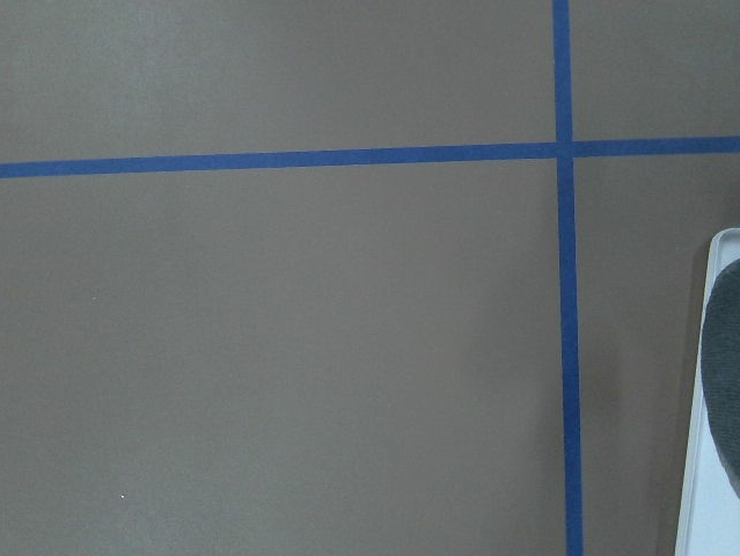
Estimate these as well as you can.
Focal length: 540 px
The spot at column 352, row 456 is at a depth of 34.2 centimeters.
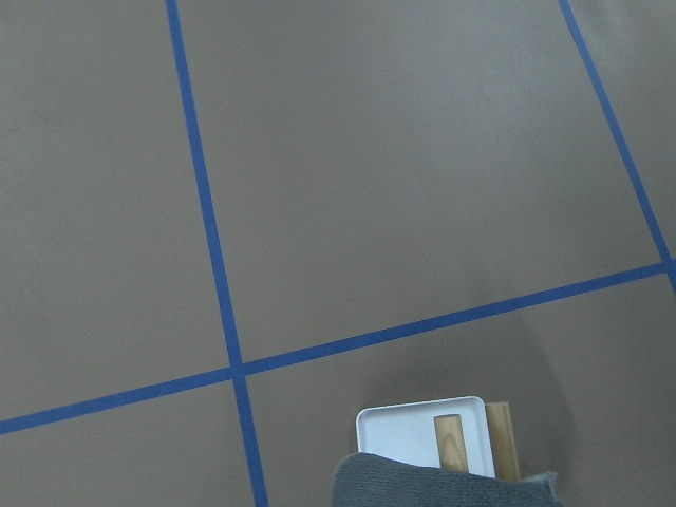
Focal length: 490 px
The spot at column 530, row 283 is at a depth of 43.5 centimeters.
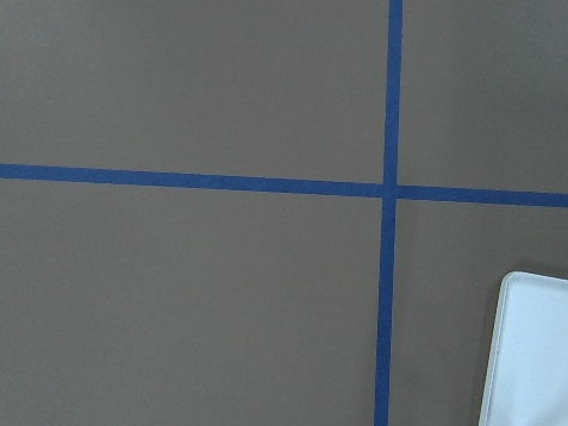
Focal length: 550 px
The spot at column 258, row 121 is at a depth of 39.2 centimeters.
